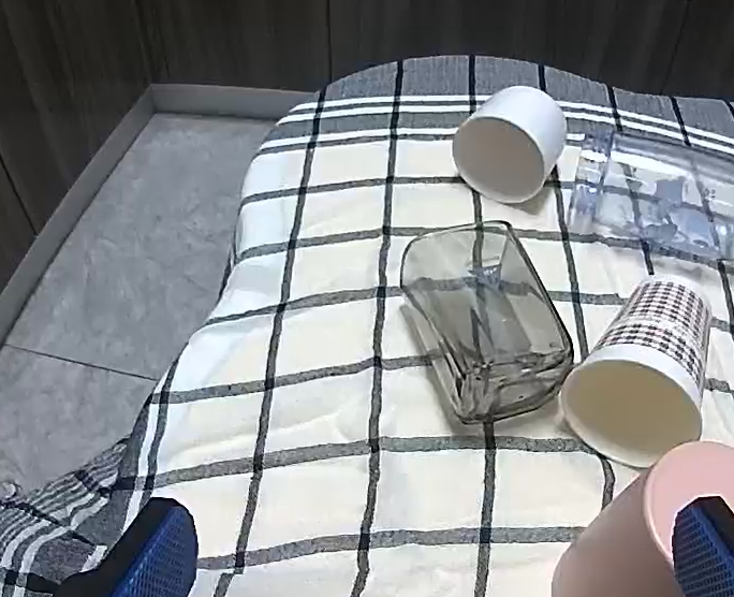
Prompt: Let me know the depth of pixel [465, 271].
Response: 0.34 meters

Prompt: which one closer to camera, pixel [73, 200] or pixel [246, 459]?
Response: pixel [246, 459]

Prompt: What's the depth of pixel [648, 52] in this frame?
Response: 0.98 meters

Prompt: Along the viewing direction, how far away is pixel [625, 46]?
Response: 0.98 meters

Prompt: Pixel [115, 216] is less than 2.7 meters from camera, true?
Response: yep

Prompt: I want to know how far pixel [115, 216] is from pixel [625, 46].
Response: 0.95 meters

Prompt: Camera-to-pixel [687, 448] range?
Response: 0.21 meters

